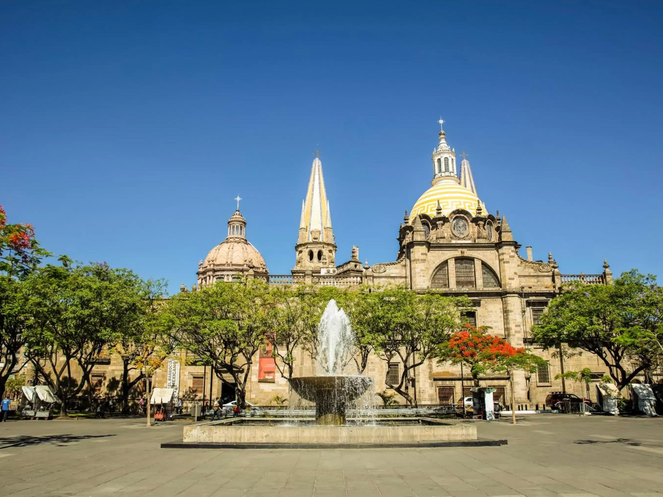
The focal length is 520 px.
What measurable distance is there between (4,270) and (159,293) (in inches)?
885

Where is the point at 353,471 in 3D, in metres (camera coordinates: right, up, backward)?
(0.46, -4.73, -10.92)

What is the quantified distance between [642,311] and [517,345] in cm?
1098

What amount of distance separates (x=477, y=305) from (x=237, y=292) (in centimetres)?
2148

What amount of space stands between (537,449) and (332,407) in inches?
263

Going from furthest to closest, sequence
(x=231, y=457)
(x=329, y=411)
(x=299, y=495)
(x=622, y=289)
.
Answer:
(x=622, y=289)
(x=329, y=411)
(x=231, y=457)
(x=299, y=495)

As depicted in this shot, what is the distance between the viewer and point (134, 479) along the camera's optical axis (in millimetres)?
10177

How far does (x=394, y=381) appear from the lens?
41676mm

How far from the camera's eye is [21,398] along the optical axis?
38.5 meters

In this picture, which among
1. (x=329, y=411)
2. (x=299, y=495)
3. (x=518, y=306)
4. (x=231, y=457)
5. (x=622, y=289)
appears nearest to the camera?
(x=299, y=495)

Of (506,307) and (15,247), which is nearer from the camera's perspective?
(15,247)

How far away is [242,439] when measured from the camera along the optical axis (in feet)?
49.8

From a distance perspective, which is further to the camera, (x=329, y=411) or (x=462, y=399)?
(x=462, y=399)

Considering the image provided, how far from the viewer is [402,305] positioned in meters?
34.1

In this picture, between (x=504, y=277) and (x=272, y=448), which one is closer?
(x=272, y=448)

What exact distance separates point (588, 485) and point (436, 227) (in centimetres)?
3784

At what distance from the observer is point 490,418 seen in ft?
97.6

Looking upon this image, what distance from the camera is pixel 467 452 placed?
14031mm

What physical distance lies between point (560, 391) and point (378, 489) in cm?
3817

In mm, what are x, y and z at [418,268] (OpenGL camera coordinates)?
(7436, -1708, -44081)

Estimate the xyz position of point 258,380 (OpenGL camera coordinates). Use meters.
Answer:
(-5.87, -10.57, -41.23)

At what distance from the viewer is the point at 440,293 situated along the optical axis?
39.2 metres

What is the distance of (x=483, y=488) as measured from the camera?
29.6ft
